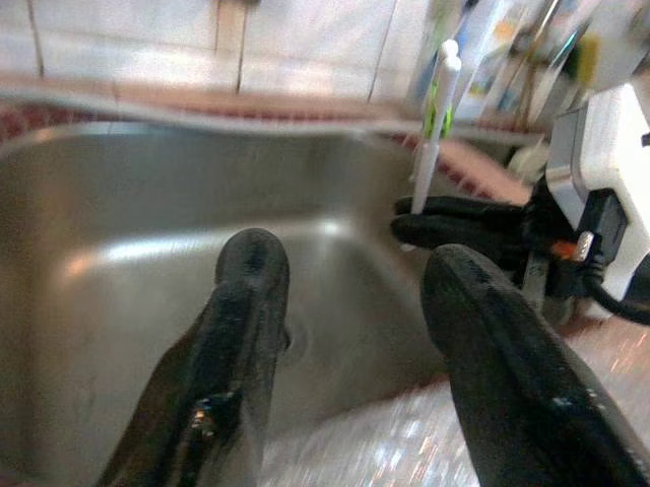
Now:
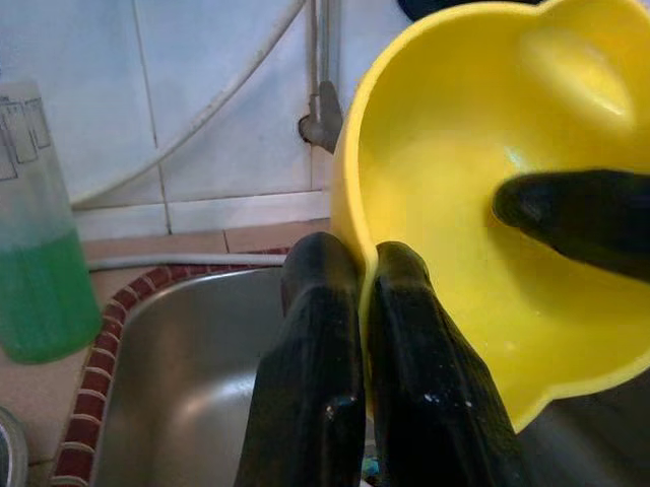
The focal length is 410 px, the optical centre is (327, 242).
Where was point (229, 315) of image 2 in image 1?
[119, 170]
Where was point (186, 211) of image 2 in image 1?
[62, 47]
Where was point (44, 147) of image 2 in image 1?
out of view
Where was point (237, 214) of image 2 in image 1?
[128, 62]
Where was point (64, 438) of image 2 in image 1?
out of view
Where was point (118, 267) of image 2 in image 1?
out of view
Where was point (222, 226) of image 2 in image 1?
[110, 74]
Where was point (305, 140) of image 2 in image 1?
out of view
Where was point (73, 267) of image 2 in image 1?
out of view
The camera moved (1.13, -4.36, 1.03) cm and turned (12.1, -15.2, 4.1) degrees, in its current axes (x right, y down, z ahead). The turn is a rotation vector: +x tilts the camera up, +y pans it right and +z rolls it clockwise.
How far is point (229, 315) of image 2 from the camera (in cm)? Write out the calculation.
Same point in image 1: (119, 170)
Lens distortion: small
Without the rotation = (119, 170) rotated by (-12.1, 15.2, -4.1) degrees = (243, 270)
Shift in y = 270 − 315 = -45 px
Pixels from centre = 270 − 242 = 28 px
Depth = (focal length × move down − pixels from centre × move ahead) / shift = (410 × (-4.36) − 28 × 1.03) / (-45) = (-1787.6 − 28.84) / (-45) = -1816.44 / (-45) = 40.4 cm
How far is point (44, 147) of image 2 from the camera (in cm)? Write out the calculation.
Same point in image 1: out of view, so can't triangulate
Depth by eye ≈ 23.7 cm
